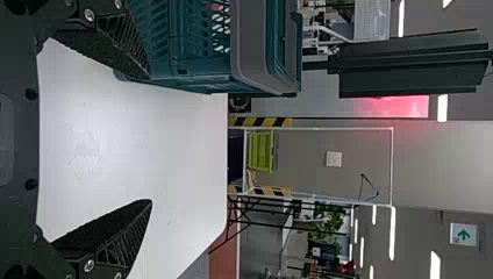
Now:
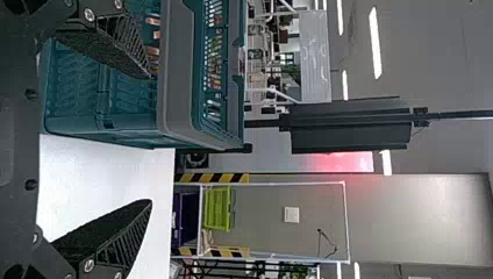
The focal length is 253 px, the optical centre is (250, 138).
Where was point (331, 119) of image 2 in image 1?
[388, 59]
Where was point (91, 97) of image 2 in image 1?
[163, 42]
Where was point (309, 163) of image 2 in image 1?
[356, 107]
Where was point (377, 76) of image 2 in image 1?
[445, 4]
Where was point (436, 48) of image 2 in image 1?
out of view
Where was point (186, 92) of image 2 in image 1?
[260, 34]
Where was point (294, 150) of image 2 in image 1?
[342, 94]
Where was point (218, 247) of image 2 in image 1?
[261, 186]
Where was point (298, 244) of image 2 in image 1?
[338, 187]
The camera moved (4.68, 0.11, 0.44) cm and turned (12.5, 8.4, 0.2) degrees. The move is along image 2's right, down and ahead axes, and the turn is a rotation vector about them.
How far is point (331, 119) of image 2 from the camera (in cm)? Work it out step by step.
Same point in image 1: (388, 59)
Lens distortion: small
Without the rotation = (388, 59) rotated by (-12.5, -8.4, -0.2) degrees = (338, 119)
Parallax in x = 338 - 331 = 7 px, too small to triangulate
Estimated depth ~ 149.2 cm
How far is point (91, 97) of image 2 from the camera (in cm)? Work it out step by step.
Same point in image 1: (163, 42)
Lens distortion: small
Without the rotation = (163, 42) rotated by (-12.5, -8.4, -0.2) degrees = (125, 98)
Parallax in x = 125 - 91 = 34 px
Pixels from centre = 125 - 250 = -125 px
Depth = (focal length * move right - pixels from centre * move ahead) / parallax = (253 * 4.68 - (-125) * 0.44) / 34 = (1184.04 - (-55)) / 34 = 1239.04 / 34 = 36.4 cm
